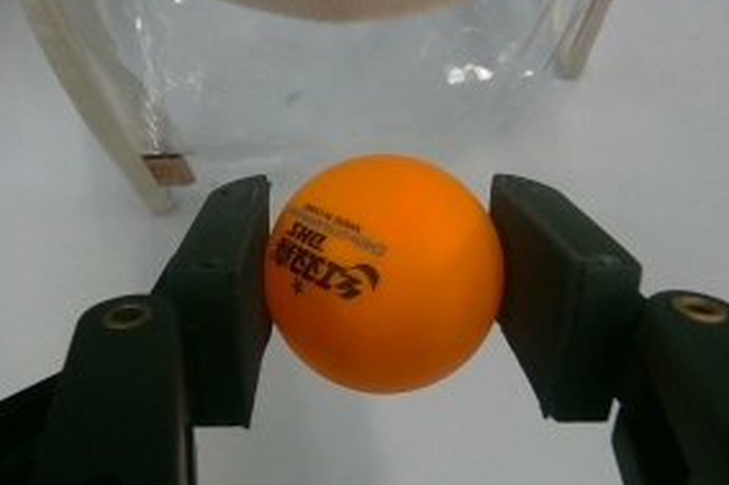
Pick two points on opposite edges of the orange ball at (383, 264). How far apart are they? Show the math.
True span ≈ 4.0 cm
Edges: (383, 157), (383, 391)
Span in the image = 391 − 157 = 234 px
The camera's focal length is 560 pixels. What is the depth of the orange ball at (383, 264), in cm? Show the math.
Depth = focal length × true span / span in the image = 560 × 4.0 / 234 = 9.6 cm
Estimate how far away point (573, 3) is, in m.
0.30
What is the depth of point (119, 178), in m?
0.30
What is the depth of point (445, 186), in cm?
9.7
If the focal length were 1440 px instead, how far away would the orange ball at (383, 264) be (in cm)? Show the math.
Depth = focal length × true span / span in the image = 1440 × 4.0 / 234 = 24.6 cm
